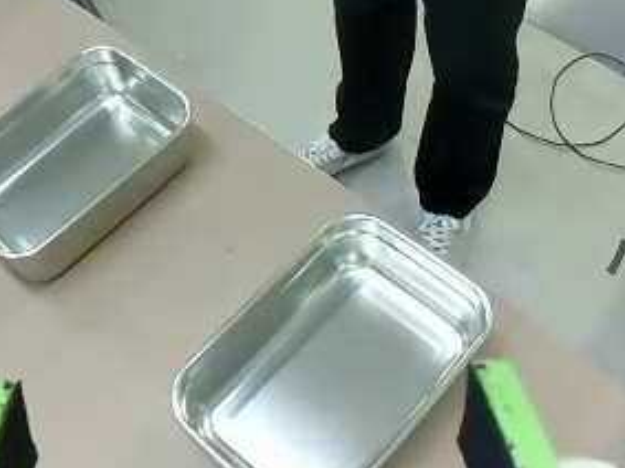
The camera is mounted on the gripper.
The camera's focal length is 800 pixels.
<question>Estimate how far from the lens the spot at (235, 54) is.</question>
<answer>1.916 meters</answer>
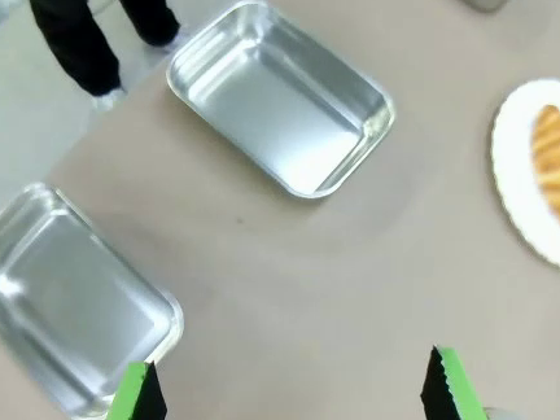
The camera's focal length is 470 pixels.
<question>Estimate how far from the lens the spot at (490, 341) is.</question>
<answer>0.416 meters</answer>
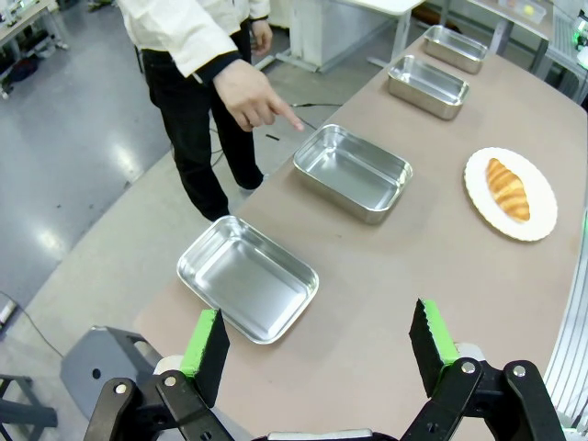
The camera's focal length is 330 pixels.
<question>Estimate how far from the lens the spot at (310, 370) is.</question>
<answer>0.432 meters</answer>
